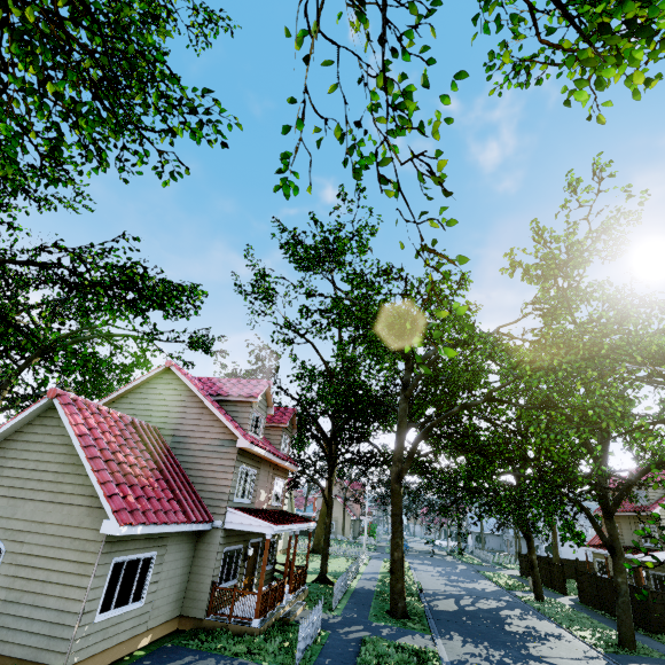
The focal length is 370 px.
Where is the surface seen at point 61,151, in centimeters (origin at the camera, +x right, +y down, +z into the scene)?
(-427, -283, 586)

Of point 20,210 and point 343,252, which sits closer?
point 20,210

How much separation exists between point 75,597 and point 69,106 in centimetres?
1062

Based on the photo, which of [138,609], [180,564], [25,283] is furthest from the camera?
[25,283]

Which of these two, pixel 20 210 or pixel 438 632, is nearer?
pixel 438 632

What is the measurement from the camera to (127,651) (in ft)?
32.9

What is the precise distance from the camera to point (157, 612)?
1125cm

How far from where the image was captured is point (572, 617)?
68.5 ft

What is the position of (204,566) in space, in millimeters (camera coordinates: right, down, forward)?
(-4612, 8472, 13019)

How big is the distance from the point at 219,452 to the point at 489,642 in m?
13.9

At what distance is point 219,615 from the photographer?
12.4m

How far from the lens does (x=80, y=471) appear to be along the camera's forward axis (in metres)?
10.1

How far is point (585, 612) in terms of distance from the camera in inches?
889

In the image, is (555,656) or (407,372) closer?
(555,656)

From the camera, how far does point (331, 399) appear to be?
21978 mm

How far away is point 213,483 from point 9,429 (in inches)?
265

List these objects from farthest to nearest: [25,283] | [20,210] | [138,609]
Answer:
[25,283], [20,210], [138,609]

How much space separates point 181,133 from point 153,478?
10.5 metres

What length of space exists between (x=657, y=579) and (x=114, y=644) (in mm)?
34049

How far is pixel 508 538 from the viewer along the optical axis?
63.1 metres

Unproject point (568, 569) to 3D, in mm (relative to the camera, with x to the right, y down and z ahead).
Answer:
(24674, 24858, 37718)

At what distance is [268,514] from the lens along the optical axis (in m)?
16.1

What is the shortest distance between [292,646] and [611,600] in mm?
22325
